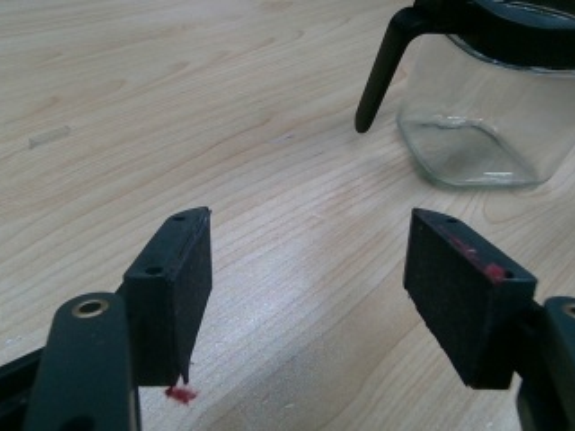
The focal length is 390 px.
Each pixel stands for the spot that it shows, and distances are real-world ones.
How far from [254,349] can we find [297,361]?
15mm

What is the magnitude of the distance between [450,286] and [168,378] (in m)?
0.060

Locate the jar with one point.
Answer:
(477, 117)

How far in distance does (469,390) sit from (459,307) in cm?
6.9

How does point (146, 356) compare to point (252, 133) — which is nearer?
point (146, 356)

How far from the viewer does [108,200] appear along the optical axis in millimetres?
176

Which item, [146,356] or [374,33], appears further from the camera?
[374,33]

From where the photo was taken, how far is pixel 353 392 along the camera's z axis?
126 millimetres

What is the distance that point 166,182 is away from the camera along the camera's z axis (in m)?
0.188

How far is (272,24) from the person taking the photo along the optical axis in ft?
1.140

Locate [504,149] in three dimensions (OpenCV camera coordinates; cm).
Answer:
(10.6, -3.2, 19.4)

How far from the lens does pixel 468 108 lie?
0.181m

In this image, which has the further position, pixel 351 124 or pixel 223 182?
pixel 351 124

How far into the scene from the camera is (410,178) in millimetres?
208

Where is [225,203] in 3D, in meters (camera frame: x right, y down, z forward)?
(-0.029, -0.005, 0.181)

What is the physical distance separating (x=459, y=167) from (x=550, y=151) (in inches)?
1.59

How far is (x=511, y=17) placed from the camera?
0.149 m

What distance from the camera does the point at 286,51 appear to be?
0.309m
